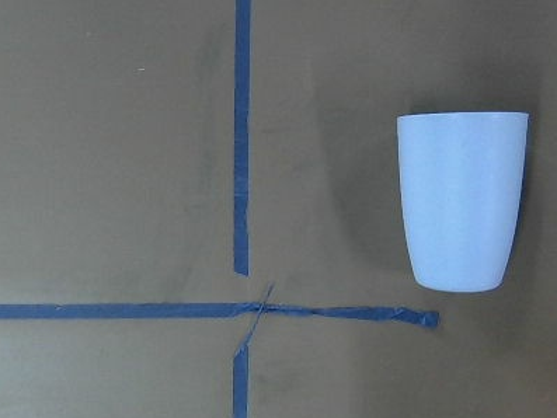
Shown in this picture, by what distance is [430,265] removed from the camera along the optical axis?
0.40 metres

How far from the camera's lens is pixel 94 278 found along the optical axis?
43.2 centimetres

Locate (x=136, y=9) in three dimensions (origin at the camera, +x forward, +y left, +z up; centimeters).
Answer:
(43.4, 9.3, 13.0)

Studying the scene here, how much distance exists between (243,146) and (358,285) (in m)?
0.12

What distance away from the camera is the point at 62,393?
0.43 meters

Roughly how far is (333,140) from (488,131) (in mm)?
106

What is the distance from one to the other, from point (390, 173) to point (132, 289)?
0.628 feet

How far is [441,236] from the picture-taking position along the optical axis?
39.4 centimetres

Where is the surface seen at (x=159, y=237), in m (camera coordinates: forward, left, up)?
(0.435, 0.080, -0.019)

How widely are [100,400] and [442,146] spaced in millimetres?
276

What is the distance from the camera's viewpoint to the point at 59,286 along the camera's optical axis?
0.43m

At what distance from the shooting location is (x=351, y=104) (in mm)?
445

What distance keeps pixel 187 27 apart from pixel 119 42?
0.04m

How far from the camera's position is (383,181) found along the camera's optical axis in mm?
447

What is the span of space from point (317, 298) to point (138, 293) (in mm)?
121

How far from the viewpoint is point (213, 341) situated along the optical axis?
43.7 centimetres

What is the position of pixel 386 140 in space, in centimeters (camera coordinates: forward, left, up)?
(44.7, -7.4, 4.6)

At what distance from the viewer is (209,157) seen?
437 mm
